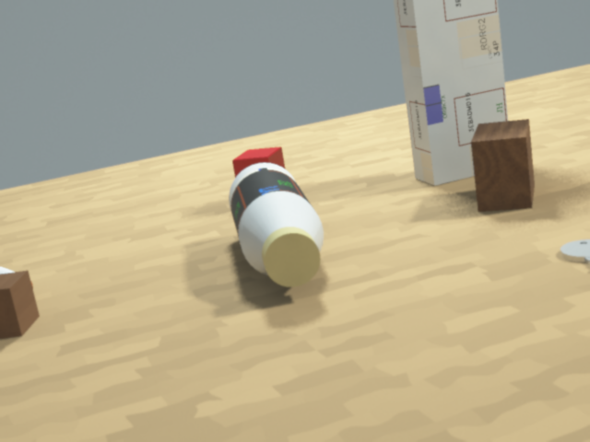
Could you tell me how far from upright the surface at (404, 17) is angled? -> 0°
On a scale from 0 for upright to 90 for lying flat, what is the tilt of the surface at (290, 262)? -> 0°
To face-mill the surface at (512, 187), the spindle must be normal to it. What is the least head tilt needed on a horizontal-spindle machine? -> 0°
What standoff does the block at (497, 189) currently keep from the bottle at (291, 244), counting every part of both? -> 0.109 metres
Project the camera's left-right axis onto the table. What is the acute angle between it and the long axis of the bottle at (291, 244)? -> 82°
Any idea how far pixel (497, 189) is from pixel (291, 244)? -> 0.172 metres
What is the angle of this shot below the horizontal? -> 16°
